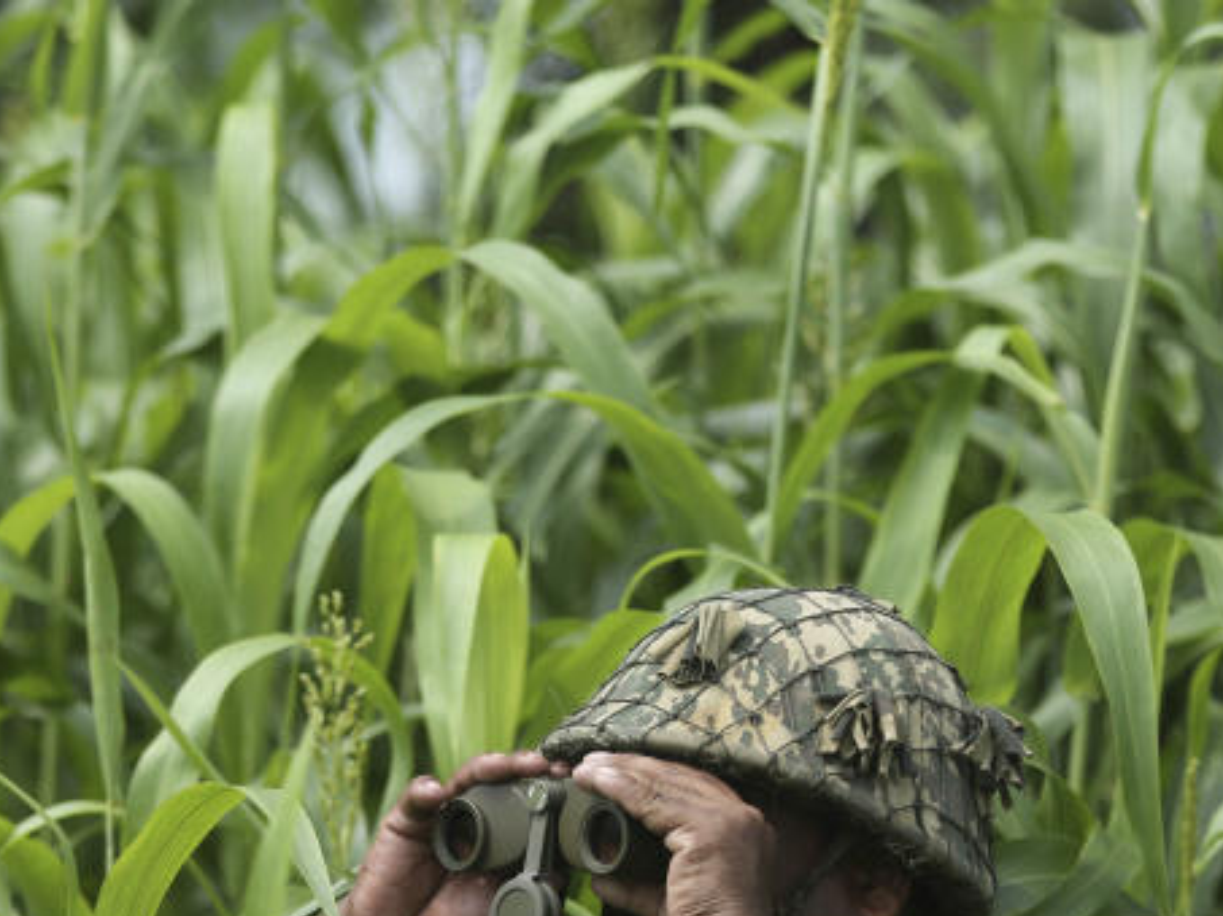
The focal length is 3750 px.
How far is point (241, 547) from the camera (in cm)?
291.4
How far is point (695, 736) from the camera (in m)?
2.421
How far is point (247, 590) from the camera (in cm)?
291.6
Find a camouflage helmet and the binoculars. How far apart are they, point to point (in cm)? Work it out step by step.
Camouflage helmet: pixel (822, 725), depth ≈ 242.7 cm
Binoculars: pixel (541, 849), depth ≈ 242.0 cm
Offset in the image plane ≈ 19.9 cm
Depth offset = 242.7 - 242.0 = 0.7 cm
Straight-line distance = √(offset in the image plane² + depth offset²) = √(19.9² + 0.7²) = 19.9 cm
